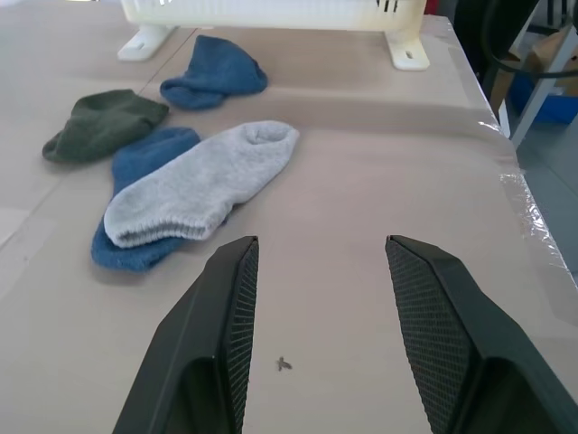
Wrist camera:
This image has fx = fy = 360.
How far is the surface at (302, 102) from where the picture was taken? 38.2 centimetres
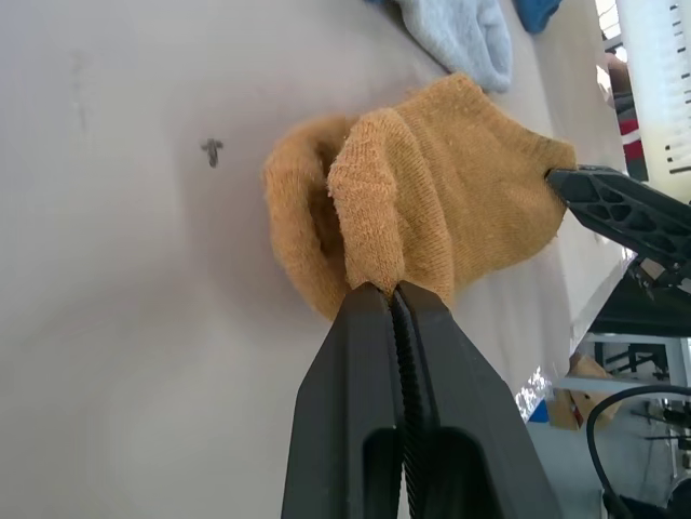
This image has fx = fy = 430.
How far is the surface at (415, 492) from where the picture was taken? 6.7 centimetres
